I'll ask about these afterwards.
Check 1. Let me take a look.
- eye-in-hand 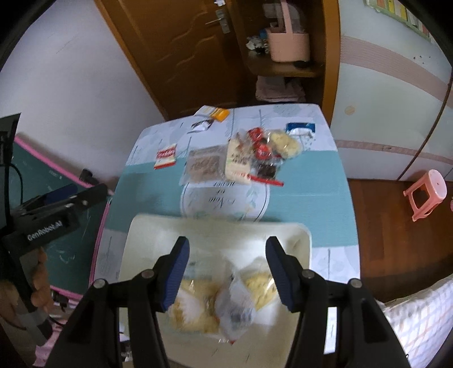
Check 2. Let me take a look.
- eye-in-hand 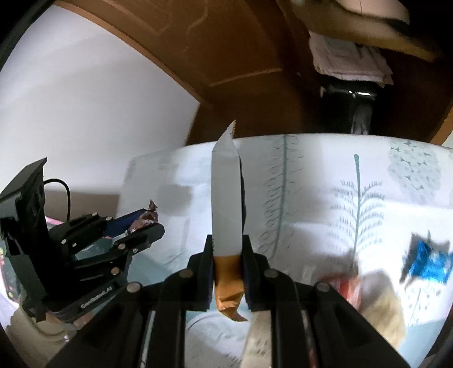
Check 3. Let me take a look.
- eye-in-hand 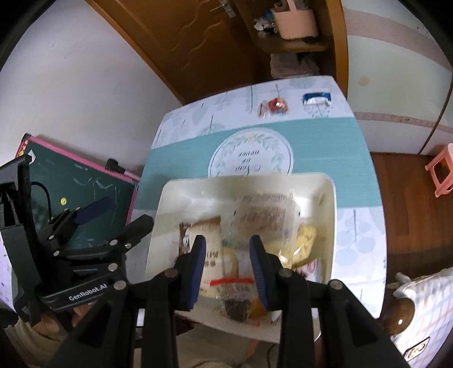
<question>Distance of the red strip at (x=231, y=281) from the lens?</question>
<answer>254 millimeters</answer>
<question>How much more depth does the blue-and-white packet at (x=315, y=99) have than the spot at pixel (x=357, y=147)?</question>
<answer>68 millimeters</answer>
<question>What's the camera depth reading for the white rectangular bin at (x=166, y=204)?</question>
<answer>351 millimeters</answer>
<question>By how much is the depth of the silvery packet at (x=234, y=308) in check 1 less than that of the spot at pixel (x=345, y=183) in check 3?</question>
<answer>77 millimeters</answer>
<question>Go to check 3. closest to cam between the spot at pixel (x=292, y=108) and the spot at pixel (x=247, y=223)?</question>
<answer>the spot at pixel (x=247, y=223)</answer>
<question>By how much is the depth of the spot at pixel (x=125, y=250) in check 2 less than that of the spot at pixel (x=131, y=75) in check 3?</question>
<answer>811 millimeters</answer>
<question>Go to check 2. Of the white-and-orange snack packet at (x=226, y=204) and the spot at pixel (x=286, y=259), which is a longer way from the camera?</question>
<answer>the spot at pixel (x=286, y=259)</answer>
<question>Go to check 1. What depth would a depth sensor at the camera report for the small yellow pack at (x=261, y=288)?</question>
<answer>244 millimeters</answer>
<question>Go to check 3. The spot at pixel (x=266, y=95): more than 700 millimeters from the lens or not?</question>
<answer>nope</answer>
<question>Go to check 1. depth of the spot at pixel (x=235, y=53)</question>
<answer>899 millimeters</answer>
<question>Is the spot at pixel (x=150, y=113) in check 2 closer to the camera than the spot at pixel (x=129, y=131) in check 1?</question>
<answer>yep</answer>
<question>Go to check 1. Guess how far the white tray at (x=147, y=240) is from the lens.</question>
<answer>334 millimeters</answer>
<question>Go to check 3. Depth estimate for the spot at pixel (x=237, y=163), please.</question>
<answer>400 millimeters</answer>
